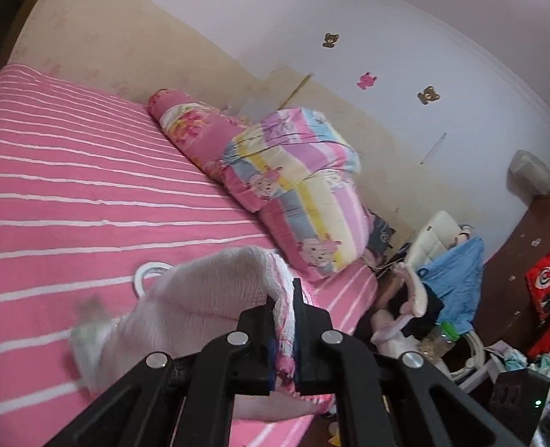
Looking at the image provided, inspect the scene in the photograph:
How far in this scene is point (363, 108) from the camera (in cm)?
188.1

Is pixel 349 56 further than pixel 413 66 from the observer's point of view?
Yes

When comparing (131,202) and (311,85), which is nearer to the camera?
(131,202)

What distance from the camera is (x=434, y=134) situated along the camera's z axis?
5.375ft

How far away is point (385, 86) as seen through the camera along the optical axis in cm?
178.6

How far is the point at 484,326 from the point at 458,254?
45.7cm

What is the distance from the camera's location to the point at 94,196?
1.481 ft

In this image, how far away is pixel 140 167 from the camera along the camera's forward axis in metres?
0.683

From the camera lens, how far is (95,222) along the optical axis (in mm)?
404

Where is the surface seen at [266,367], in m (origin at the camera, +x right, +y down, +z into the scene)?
(-0.003, 0.044, 0.072)

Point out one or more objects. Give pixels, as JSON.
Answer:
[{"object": "pink striped bed", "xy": [54, 184]}, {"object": "white mesh bag", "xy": [210, 290]}]

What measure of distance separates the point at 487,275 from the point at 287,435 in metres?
1.801

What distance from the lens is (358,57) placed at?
185.7cm

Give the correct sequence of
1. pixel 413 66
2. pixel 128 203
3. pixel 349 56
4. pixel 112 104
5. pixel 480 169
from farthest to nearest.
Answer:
pixel 349 56 > pixel 413 66 > pixel 480 169 > pixel 112 104 > pixel 128 203

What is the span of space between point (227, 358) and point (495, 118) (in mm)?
2360

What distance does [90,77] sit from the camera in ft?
3.489

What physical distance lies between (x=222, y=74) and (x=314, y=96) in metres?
0.809

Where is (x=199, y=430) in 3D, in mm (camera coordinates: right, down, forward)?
(-18, 47, 43)
